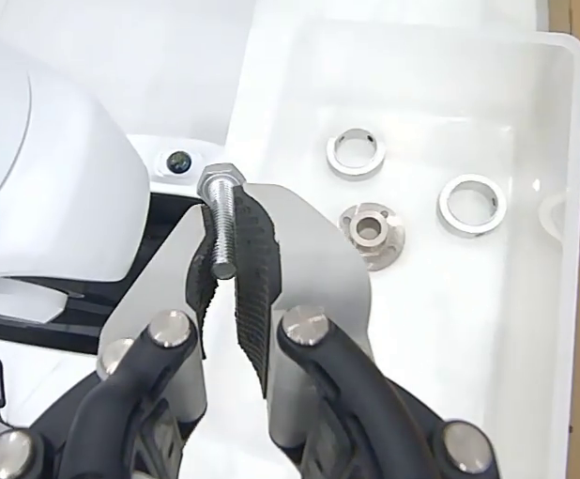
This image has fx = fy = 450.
(1) What depth does the camera see the threaded bolt at (219, 222) at, in centimetres? A rough figure will do. Leave out the unit.
Solution: 13
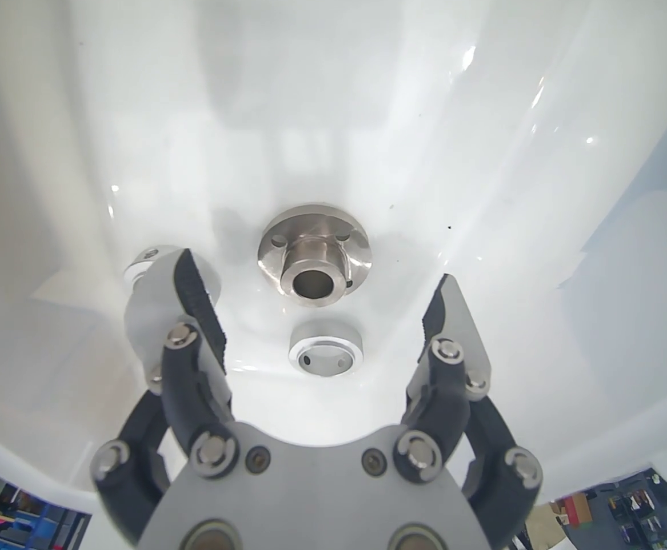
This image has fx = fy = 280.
(2) What depth does the camera see the flange at (315, 252) at, in centimetres? A rough figure will do. Leave out the unit.
Solution: 12
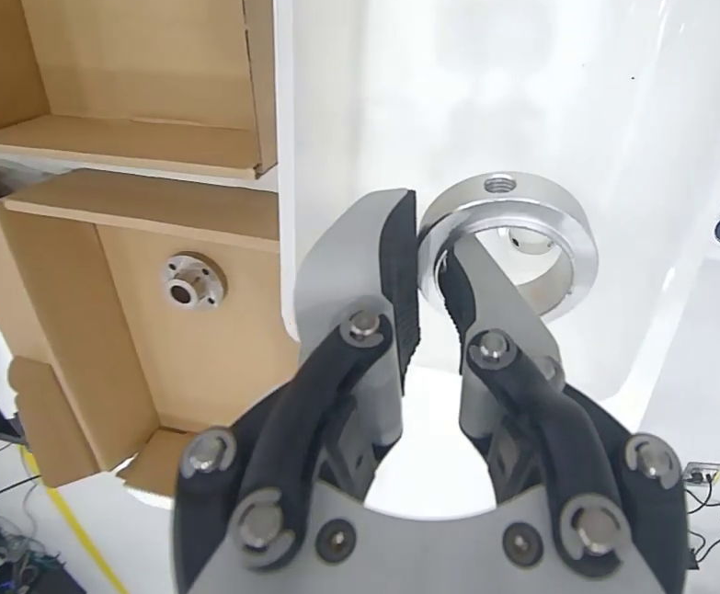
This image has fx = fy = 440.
(3) What depth does the camera see the flanged hub at (188, 283) at, in centimetres? A rough figure will do. Leave out the unit.
Solution: 38
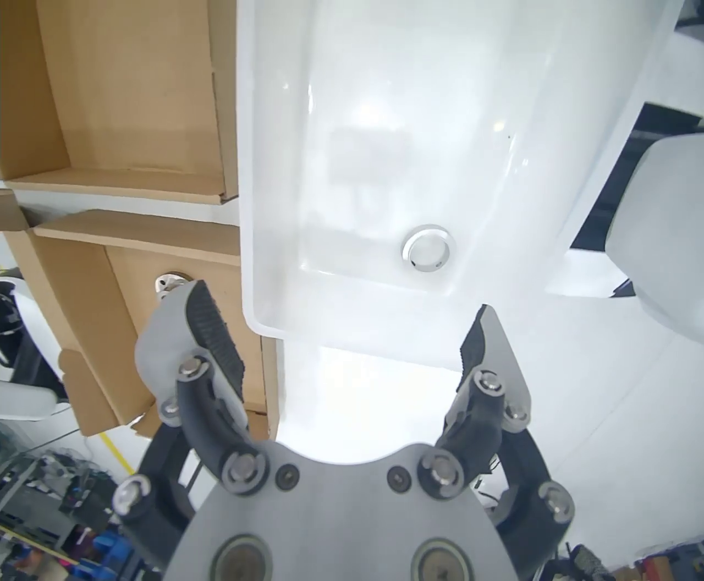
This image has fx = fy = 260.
(4) What depth does the camera see the open brown cardboard box at (93, 308) at, in centimetres? A rough figure will do. Leave out the unit.
Solution: 30
